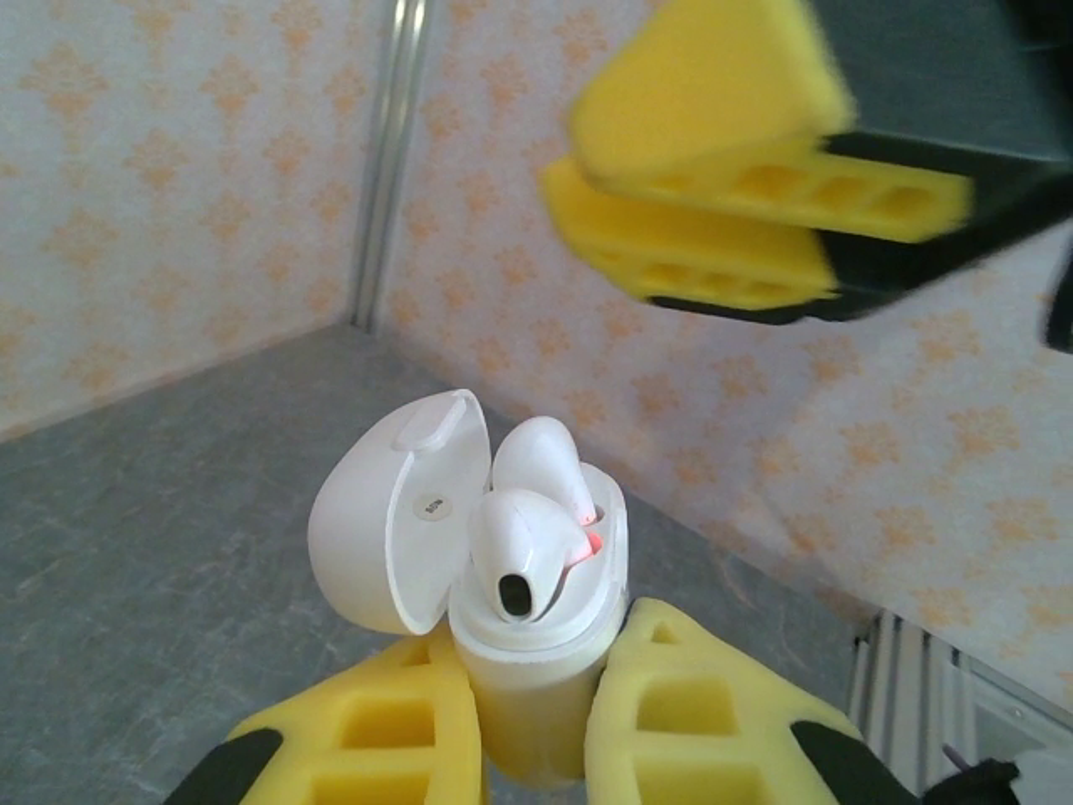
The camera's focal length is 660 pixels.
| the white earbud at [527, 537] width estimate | 0.013 m |
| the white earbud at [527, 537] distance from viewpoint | 0.073 m |
